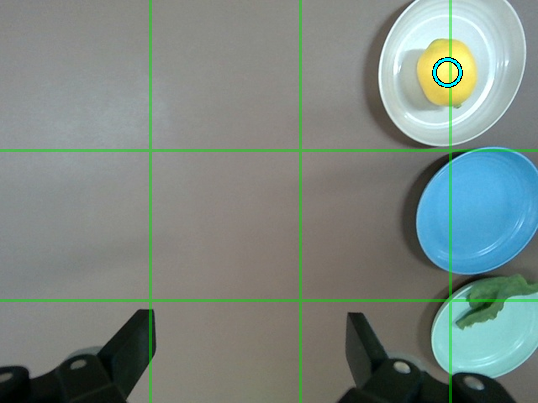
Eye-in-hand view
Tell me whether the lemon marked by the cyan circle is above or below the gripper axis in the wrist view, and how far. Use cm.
20.1 cm up
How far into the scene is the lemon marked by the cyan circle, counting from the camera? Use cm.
Roughly 38.6 cm
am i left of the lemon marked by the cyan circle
Yes
